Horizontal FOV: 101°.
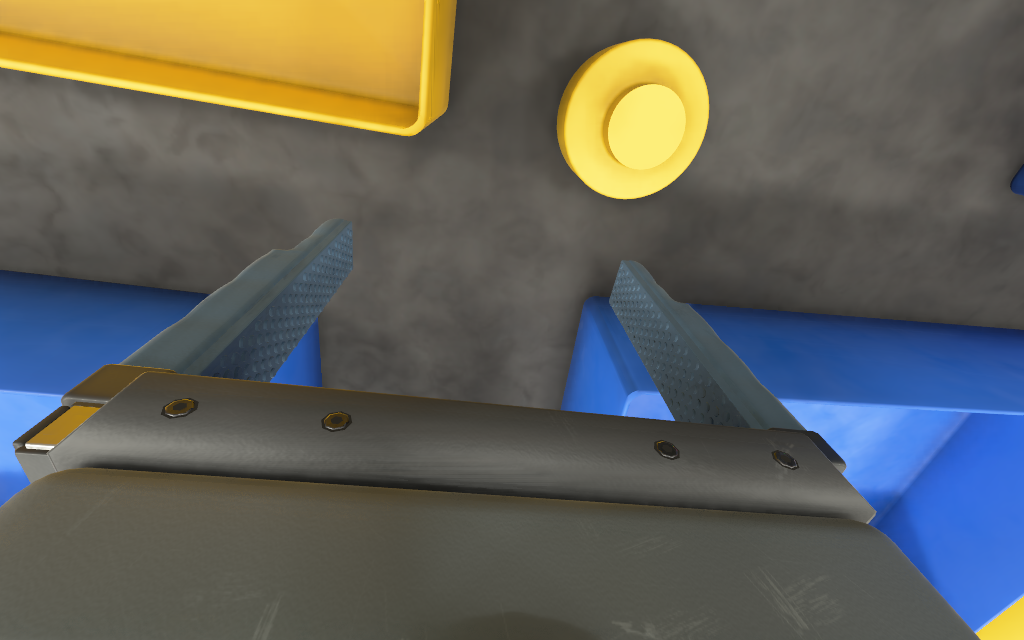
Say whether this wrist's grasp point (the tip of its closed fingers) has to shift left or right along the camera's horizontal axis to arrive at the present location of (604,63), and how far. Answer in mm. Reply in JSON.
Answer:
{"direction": "right", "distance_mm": 70}

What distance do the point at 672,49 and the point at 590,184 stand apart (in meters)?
0.094

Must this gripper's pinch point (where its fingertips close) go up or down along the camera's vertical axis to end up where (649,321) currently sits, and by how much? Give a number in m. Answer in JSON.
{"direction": "down", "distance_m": 0.028}

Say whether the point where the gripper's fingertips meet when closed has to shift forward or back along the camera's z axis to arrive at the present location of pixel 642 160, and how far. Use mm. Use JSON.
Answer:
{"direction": "forward", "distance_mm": 73}

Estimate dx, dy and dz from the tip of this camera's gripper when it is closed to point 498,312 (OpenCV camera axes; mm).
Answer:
(-1, 21, 187)

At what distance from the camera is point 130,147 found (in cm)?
30.8

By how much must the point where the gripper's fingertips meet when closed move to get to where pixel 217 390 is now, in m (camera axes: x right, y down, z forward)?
(-0.039, 0.040, -0.135)

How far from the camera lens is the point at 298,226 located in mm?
343

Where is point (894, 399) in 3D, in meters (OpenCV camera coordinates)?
(0.265, 0.055, 0.291)

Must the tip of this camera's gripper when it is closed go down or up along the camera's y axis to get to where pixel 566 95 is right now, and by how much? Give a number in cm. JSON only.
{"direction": "up", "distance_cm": 12.9}

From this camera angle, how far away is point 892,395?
0.295m

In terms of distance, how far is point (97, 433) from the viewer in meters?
0.060

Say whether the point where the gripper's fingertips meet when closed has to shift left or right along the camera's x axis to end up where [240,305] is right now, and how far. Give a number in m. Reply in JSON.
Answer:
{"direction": "left", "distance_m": 0.062}

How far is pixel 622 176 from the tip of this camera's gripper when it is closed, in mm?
150

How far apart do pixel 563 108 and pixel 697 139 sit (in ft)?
0.314

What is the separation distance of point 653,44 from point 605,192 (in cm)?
9.3

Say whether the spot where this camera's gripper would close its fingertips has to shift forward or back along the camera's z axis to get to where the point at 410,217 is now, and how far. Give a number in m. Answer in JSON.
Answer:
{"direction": "forward", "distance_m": 0.138}

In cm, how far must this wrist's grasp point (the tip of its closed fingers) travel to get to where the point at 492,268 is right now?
16.6

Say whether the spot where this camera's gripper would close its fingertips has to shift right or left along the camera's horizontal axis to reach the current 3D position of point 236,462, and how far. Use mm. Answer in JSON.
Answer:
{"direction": "left", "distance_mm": 28}

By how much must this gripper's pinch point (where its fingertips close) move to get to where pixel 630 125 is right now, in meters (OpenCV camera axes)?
(0.087, -0.097, 0.062)
